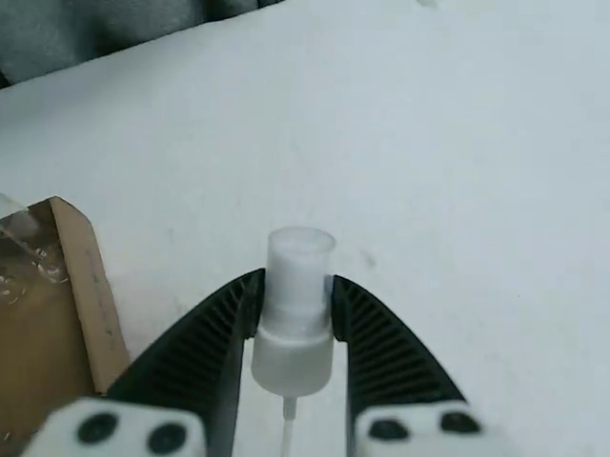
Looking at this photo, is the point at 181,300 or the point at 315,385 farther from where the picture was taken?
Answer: point at 181,300
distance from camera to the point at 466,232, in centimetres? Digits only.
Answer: 34.3
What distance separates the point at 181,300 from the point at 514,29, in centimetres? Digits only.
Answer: 41.9
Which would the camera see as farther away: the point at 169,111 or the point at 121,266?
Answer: point at 169,111
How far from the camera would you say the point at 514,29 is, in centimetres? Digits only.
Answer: 44.4
